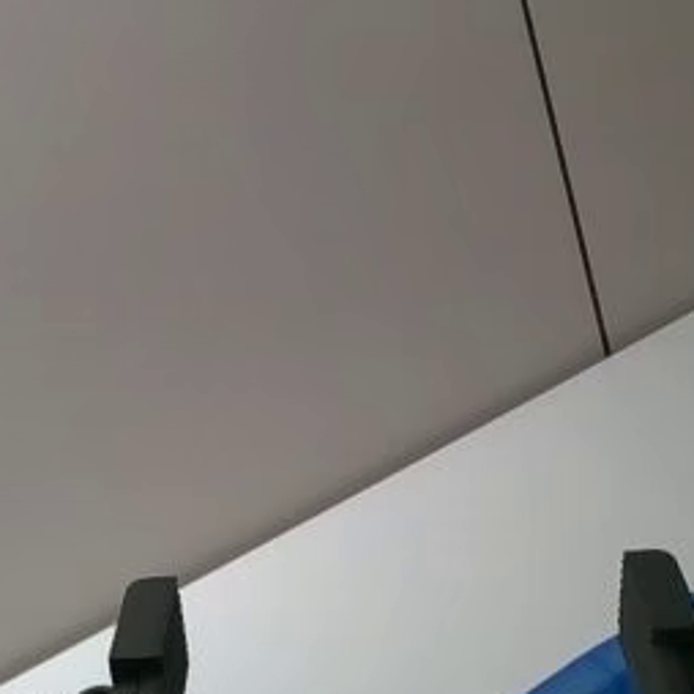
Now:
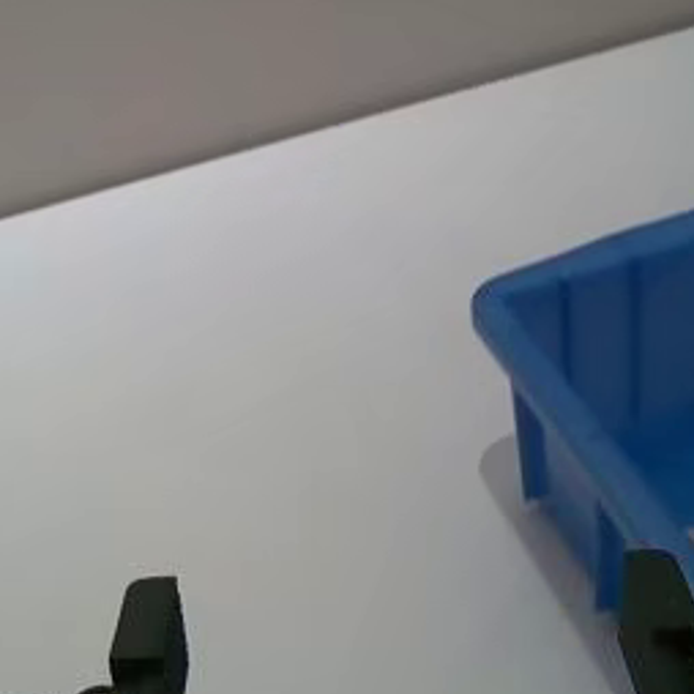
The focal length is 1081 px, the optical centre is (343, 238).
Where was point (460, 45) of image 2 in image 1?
[260, 497]
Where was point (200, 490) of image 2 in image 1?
out of view
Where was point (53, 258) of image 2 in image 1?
out of view
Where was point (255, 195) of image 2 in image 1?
out of view
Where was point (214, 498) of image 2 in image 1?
out of view
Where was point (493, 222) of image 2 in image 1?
out of view
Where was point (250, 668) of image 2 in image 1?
out of view
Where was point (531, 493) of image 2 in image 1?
out of view
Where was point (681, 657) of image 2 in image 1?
on the gripper
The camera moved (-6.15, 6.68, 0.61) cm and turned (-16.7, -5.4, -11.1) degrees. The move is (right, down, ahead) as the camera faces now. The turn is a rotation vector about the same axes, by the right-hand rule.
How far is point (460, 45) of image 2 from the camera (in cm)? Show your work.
Same point in image 1: (260, 497)
Lens distortion: small
Without the rotation = (260, 497) rotated by (16.7, 5.4, 11.1) degrees = (346, 168)
Disparity in y = 168 - 45 = 123 px
Pixels from centre = 168 - 238 = -70 px
Depth = (focal length × move down - pixels from centre × move ahead) / disparity = (1081 × 6.68 - (-70) × 0.61) / 123 = (7221.08 - (-42.7)) / 123 = 7263.78 / 123 = 59.1 cm
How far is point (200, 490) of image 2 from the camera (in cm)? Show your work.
Same point in image 1: out of view, so can't triangulate
Depth ≈ 36.3 cm
